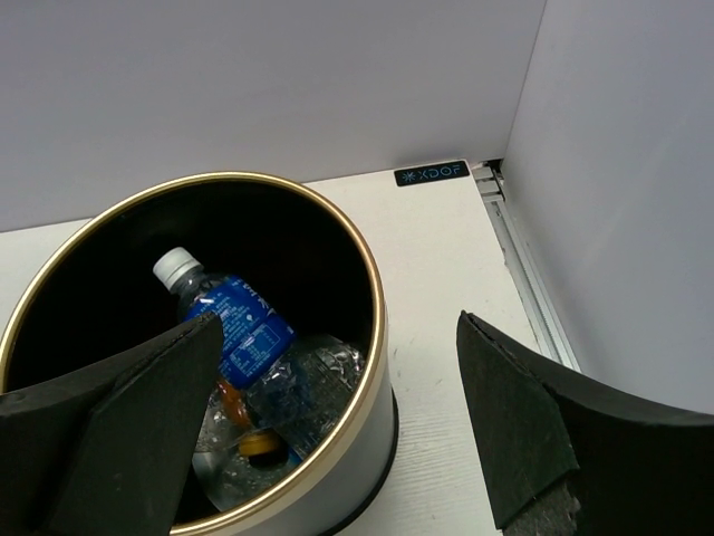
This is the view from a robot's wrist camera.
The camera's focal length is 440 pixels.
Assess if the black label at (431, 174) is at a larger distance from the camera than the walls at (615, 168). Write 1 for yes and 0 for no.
1
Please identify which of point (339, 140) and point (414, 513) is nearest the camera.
point (414, 513)
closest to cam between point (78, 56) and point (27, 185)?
point (78, 56)
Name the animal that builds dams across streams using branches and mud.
The beaver
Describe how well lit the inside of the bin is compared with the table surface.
The inside of the bin is much darker than the brightly lit table surface.
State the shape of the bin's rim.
The bin's rim is round, appearing as an oval from this angle.
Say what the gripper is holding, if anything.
The gripper isn't holding anything; its jaws are open and empty.
